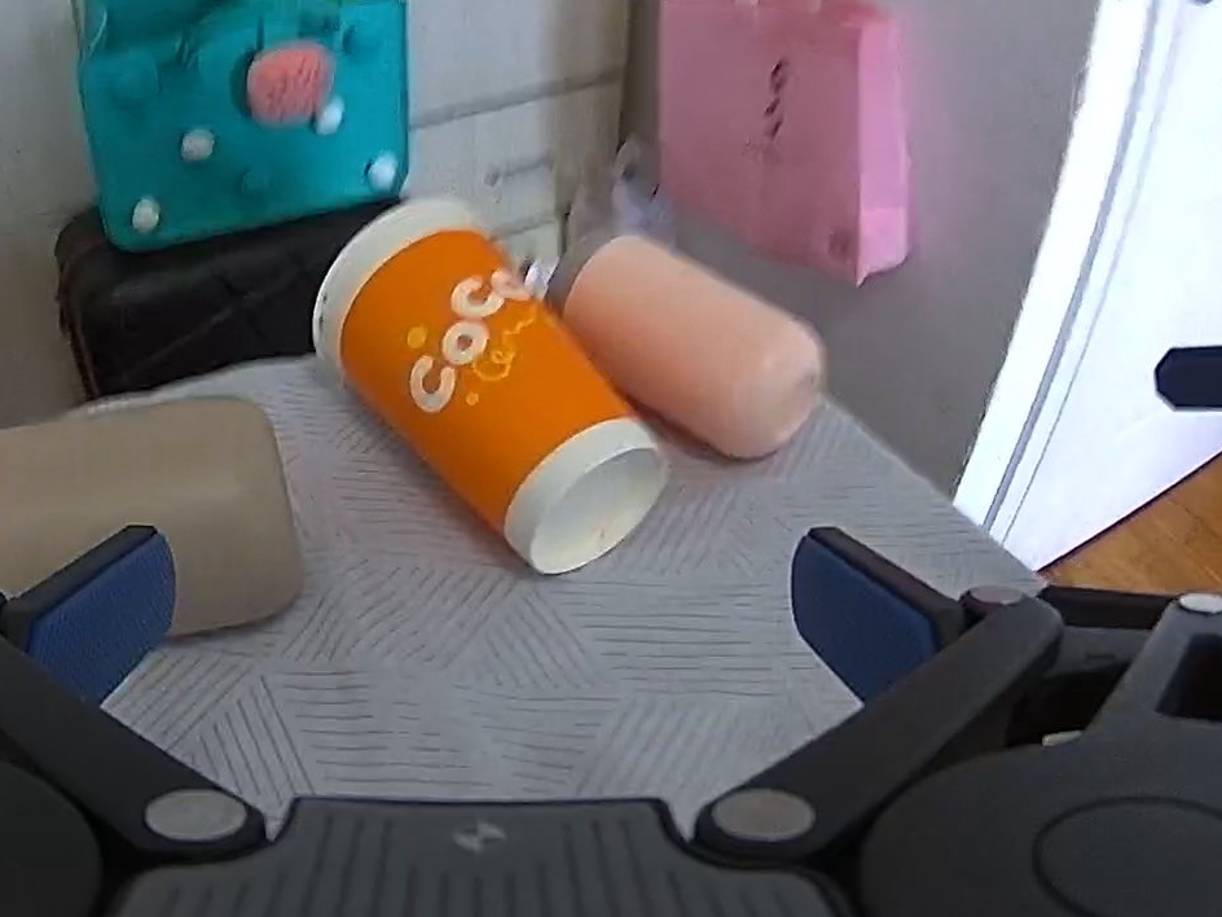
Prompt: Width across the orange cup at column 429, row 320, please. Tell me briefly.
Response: I'd say 2.7 inches.

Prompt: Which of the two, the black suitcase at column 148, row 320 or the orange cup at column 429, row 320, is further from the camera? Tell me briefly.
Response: The black suitcase lies farther out.

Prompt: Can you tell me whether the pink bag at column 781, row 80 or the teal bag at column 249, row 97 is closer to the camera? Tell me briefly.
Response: Looks like the teal bag.

